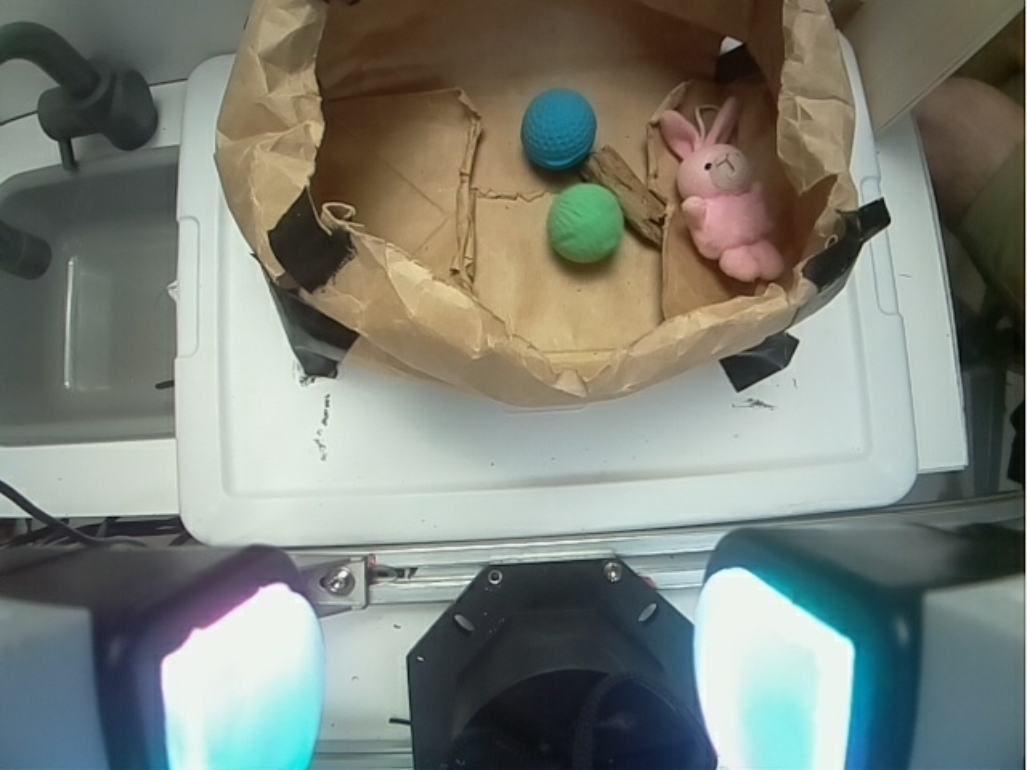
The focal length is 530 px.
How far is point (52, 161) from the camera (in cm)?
32.7
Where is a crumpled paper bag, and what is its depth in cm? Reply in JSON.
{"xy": [482, 345], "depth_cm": 16.9}
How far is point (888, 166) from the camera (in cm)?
30.0
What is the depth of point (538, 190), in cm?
29.6
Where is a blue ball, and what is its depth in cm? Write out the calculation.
Pixel: (560, 129)
Edges: (558, 89), (558, 170)
Apparent size = 170 − 89 = 81 px
Actual size ≈ 4.0 cm
Depth = focal length × actual size ÷ apparent size = 530 × 4.0 ÷ 81 = 26.2 cm
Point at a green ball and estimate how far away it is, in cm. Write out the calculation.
Pixel: (584, 222)
Edges: (585, 183), (585, 263)
Apparent size = 263 − 183 = 80 px
Actual size ≈ 4.1 cm
Depth = focal length × actual size ÷ apparent size = 530 × 4.1 ÷ 80 = 27.2 cm
